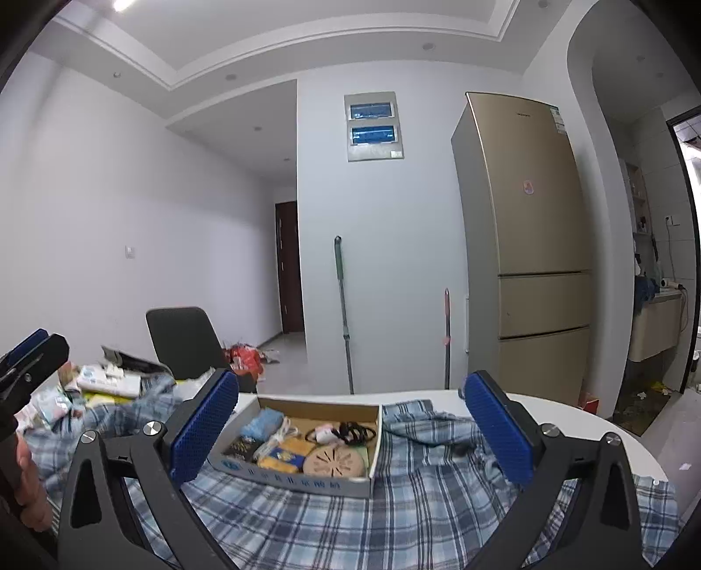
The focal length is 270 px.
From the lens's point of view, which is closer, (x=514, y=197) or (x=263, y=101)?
(x=514, y=197)

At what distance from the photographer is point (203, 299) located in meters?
2.418

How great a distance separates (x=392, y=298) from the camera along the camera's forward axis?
148.4 cm

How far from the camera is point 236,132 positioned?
7.081 ft

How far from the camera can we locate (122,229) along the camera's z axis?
4.504 ft

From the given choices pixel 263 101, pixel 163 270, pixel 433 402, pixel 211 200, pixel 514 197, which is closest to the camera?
pixel 433 402

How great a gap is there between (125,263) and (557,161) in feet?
8.602

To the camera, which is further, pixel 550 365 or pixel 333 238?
pixel 333 238

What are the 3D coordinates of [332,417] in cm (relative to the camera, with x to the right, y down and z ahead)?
(-3.0, 22.4, 44.8)

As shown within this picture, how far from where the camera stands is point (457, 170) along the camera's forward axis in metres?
1.334

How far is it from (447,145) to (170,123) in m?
2.251

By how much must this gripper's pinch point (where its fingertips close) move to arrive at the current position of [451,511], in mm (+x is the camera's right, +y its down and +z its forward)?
(116, 215, 88)

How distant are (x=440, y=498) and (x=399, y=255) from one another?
4.310 ft

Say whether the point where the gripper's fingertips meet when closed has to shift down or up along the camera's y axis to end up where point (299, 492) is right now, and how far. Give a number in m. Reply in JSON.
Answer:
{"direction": "down", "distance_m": 0.221}

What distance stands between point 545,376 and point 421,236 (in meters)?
0.976

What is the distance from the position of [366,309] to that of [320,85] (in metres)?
1.536

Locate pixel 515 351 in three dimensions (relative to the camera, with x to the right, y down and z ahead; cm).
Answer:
(68.5, 24.1, 93.7)

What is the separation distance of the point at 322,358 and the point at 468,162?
4.393ft

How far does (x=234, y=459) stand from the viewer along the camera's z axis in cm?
28.5

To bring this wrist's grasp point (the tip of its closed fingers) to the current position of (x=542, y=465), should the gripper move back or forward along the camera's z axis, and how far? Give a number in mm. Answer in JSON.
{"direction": "back", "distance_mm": 81}

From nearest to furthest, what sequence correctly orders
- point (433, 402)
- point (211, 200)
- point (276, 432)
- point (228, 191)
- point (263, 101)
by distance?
point (276, 432) → point (433, 402) → point (263, 101) → point (211, 200) → point (228, 191)

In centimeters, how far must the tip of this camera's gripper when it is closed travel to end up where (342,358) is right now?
145.8

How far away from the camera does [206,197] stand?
2422mm

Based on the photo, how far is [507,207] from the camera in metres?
0.893

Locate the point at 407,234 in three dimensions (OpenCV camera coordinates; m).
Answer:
(0.323, -0.321, 1.447)

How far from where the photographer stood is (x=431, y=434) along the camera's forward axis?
0.358 m
